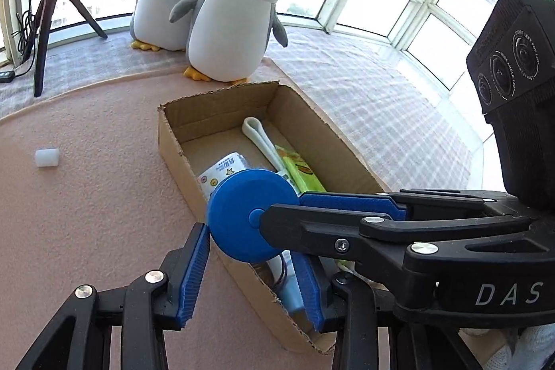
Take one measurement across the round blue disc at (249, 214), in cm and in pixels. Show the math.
Real span ≈ 4.8 cm
Endpoints: (234, 258), (266, 169)
Apparent span = sqrt((266 - 234)^2 + (258 - 169)^2) = 95 px
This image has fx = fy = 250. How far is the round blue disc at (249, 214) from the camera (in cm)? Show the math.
Depth = focal length * real span / apparent span = 250 * 4.8 / 95 = 12.6 cm
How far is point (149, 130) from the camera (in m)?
0.28
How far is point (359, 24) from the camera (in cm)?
90.4
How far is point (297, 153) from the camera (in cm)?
32.0
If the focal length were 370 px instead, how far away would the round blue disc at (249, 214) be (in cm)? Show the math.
Depth = focal length * real span / apparent span = 370 * 4.8 / 95 = 18.7 cm
